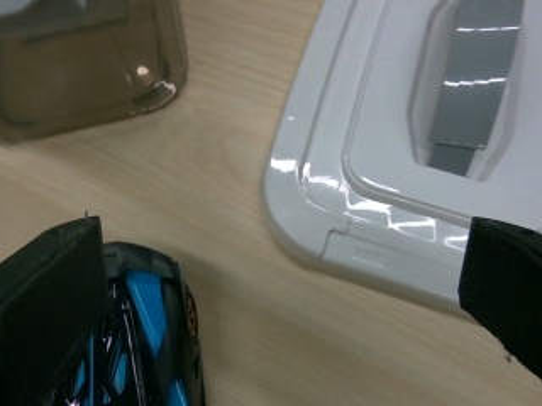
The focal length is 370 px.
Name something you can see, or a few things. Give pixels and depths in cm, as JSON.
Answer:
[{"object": "blue toy car", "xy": [146, 337], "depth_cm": 12.8}]

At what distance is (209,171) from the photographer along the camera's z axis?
0.625 ft

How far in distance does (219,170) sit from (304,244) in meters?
0.06

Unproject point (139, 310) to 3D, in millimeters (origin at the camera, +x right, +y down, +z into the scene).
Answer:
(-47, 39, 130)

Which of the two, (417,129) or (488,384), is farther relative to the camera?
(417,129)

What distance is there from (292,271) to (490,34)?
0.14 m

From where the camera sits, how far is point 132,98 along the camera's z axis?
0.637 ft

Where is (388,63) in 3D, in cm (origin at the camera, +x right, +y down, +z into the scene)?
(6.4, -7.6, 20.5)

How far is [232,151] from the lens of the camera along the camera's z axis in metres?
0.20

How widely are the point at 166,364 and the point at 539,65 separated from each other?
0.780 ft

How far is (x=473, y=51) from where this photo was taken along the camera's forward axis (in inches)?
6.39

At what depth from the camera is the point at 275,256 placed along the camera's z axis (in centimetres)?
17.5

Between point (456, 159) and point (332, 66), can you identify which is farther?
point (332, 66)

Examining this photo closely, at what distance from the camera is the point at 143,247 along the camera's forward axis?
142 mm

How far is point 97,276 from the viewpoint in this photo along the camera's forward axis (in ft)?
0.25

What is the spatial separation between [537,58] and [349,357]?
0.19 meters

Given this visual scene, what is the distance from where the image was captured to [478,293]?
0.08 meters

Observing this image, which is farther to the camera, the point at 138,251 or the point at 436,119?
the point at 436,119
